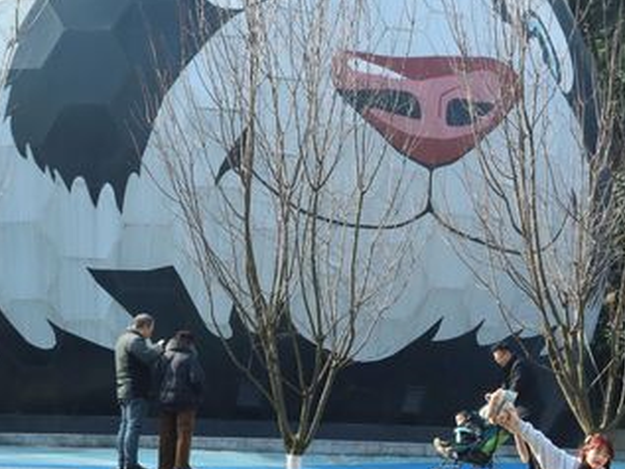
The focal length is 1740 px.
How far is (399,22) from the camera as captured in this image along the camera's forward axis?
20595 millimetres

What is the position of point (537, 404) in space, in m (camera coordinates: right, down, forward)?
(2.92, 2.22, 22.55)

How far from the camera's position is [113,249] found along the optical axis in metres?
20.3

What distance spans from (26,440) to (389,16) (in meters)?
6.54

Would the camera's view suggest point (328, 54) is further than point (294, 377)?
No

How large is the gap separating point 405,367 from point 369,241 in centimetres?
238

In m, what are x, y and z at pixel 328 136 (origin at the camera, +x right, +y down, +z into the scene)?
(0.14, -0.84, 15.08)

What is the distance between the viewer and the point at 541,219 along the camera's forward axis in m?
18.8

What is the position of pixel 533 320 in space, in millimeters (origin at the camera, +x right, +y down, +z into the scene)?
(2781, 1080, 21837)

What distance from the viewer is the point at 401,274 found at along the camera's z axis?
20158 mm

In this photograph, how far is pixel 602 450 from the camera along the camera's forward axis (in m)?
10.1

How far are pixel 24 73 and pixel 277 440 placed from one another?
5232 millimetres

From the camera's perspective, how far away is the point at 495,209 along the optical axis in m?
18.1

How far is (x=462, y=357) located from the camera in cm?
2150

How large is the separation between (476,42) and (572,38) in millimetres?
3775

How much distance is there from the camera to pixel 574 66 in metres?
22.7

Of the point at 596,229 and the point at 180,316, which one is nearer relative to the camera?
the point at 596,229

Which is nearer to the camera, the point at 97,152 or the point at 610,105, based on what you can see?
the point at 610,105

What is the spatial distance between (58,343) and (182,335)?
15.3 feet

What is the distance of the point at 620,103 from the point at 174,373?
12.7 meters

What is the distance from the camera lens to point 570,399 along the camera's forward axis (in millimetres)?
15752
